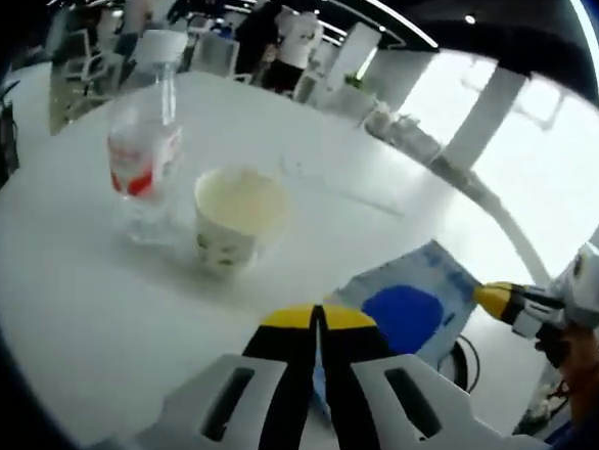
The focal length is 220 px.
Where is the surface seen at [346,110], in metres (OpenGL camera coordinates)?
(0.437, 1.098, -1.855)

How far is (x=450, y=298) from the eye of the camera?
179 millimetres

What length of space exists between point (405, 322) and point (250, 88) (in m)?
0.852

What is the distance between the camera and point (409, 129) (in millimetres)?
2345

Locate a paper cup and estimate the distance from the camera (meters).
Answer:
[235,213], 0.174 meters

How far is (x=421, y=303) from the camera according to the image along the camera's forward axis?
18.0 centimetres

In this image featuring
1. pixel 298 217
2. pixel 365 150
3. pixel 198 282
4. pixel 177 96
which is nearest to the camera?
pixel 198 282

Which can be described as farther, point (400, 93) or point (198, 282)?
point (400, 93)

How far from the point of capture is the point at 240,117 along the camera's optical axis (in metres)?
0.452

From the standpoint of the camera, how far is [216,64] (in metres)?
1.560

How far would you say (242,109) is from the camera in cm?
49.4

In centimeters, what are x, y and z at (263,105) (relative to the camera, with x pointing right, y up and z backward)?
(-11.6, 35.8, -58.2)

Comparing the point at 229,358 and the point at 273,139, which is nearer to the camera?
the point at 229,358

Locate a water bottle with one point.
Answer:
(145,136)

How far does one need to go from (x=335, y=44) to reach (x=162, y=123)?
6.059 metres

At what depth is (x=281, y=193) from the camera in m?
0.170

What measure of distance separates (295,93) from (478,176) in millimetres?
2499

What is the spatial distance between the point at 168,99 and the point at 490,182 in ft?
9.147

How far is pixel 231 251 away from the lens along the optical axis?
14.7cm
